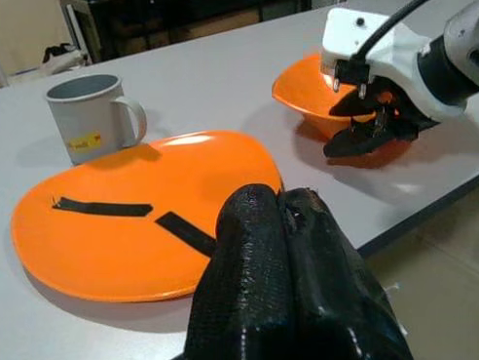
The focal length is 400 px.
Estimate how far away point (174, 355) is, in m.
0.233
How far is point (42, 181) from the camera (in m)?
0.371
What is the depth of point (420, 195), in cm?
33.6
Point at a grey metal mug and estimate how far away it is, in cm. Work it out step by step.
Position in the image: (90, 105)
Endpoints: (58, 128), (134, 100)
Span in pixels = √((134 - 58)² + (128 - 100)²) = 81 px
Real span ≈ 8.3 cm
Distance from the camera = focal length × real span / span in pixels = 400 × 8.3 / 81 = 41.0 cm
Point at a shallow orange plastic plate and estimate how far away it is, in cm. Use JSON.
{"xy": [96, 257], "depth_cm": 29.8}
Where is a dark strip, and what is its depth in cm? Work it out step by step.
Position in the image: (137, 210)
Endpoints: (54, 204), (150, 211)
Span in pixels = √((150 - 54)² + (211 - 204)²) = 96 px
Real span ≈ 8.9 cm
Distance from the camera = focal length × real span / span in pixels = 400 × 8.9 / 96 = 37.1 cm
